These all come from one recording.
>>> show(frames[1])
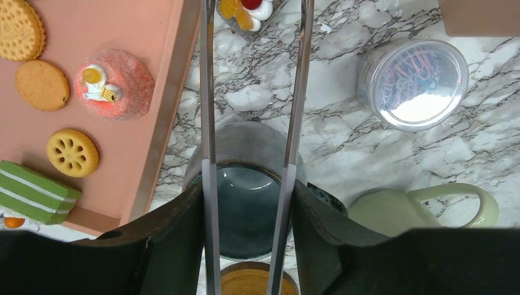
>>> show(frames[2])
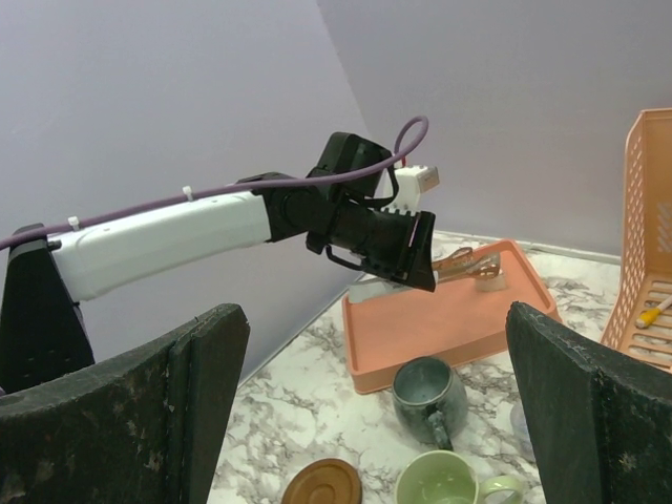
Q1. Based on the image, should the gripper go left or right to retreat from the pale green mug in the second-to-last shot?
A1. left

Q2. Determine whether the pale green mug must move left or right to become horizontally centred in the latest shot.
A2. left

